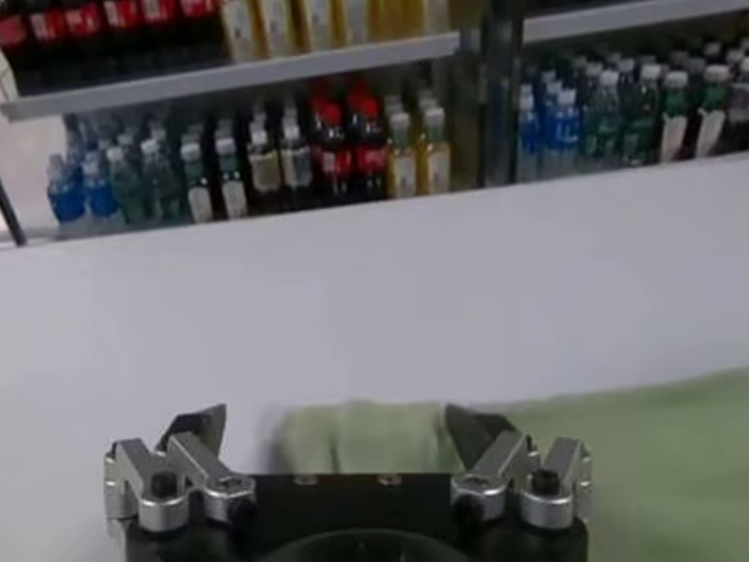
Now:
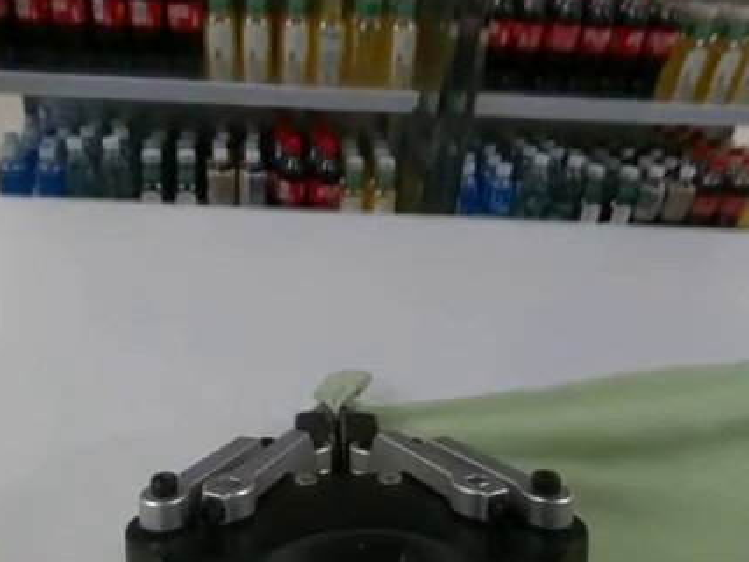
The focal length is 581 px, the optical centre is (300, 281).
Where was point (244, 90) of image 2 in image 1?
[273, 66]
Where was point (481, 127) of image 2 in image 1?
[534, 52]
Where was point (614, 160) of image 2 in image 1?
[697, 61]
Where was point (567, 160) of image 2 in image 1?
[640, 72]
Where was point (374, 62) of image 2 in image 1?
[404, 7]
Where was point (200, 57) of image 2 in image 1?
[221, 40]
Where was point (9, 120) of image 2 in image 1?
[51, 143]
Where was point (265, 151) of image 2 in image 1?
[305, 125]
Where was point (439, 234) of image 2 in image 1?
[485, 214]
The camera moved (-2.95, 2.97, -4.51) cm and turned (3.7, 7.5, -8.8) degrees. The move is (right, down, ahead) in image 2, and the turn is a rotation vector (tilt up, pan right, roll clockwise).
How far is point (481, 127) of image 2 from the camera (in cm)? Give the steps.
Same point in image 1: (534, 52)
Lens distortion: small
With the camera's turn undone = (534, 52) rotated by (-3.7, -7.5, 8.8) degrees = (473, 133)
Shift in x = 473 - 481 = -8 px, too small to triangulate
Depth by eye: about 145.4 cm
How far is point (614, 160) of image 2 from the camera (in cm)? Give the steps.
Same point in image 1: (697, 61)
Lens distortion: small
With the camera's turn undone = (697, 61) rotated by (-3.7, -7.5, 8.8) degrees = (611, 169)
Shift in y = 169 - 160 = 9 px, too small to triangulate
Depth by eye: about 135.4 cm
